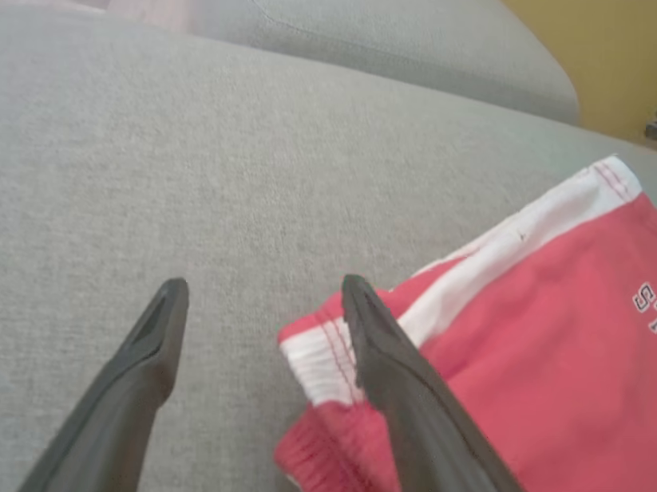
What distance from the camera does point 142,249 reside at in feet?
0.51

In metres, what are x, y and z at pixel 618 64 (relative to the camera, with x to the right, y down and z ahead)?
(0.443, -0.280, 0.663)

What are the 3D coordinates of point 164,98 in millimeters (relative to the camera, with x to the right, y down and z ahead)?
(-99, -91, 226)

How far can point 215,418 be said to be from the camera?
129mm

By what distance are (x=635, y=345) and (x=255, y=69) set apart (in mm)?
282

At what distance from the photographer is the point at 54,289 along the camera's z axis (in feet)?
0.44

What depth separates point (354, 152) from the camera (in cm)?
25.1

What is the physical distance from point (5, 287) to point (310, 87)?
242mm

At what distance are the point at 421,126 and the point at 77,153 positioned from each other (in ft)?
0.78

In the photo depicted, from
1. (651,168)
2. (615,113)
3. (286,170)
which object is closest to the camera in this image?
(286,170)

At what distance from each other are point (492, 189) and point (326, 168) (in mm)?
118

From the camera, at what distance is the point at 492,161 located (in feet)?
1.00

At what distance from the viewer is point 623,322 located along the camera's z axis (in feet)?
0.70

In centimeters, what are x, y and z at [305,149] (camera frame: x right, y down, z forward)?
(-1.4, -5.8, 23.7)

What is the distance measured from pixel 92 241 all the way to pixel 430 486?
5.93 inches

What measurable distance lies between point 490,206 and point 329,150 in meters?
0.11

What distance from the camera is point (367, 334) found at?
8.6 cm

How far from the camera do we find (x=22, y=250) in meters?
0.14

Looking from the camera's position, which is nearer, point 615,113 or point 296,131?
point 296,131

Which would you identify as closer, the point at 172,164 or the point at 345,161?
the point at 172,164

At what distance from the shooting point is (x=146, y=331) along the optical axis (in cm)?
8.0

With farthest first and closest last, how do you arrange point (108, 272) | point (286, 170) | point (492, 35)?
1. point (492, 35)
2. point (286, 170)
3. point (108, 272)

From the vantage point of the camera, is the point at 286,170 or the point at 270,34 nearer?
the point at 286,170
